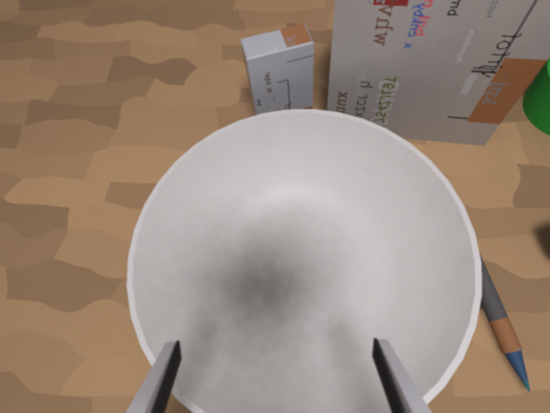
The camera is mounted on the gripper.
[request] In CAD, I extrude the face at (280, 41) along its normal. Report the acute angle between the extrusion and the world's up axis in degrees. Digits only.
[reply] 0
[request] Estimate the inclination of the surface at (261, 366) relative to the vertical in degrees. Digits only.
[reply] 53
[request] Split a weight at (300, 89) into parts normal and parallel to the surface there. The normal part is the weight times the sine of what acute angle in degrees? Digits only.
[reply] 0
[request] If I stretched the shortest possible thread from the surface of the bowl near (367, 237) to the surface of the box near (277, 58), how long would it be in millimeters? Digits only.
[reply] 15
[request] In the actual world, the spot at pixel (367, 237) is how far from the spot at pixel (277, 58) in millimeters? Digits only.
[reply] 123
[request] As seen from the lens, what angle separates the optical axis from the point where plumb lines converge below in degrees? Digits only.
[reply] 26
